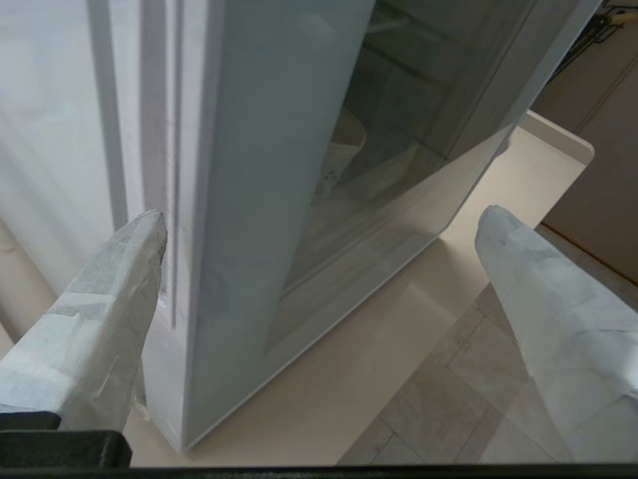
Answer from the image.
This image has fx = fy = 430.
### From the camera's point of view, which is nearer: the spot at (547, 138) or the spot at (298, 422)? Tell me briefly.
The spot at (298, 422) is closer.

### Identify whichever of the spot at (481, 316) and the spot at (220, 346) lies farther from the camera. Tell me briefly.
The farther one is the spot at (481, 316).

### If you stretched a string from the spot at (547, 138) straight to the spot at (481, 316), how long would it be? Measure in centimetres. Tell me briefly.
Around 107.8 cm, point to point.

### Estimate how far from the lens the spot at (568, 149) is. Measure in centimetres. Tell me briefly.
77.0 cm or so.

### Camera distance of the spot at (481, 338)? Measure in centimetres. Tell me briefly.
Roughly 164.9 cm.

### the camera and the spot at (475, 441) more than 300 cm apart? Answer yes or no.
No.

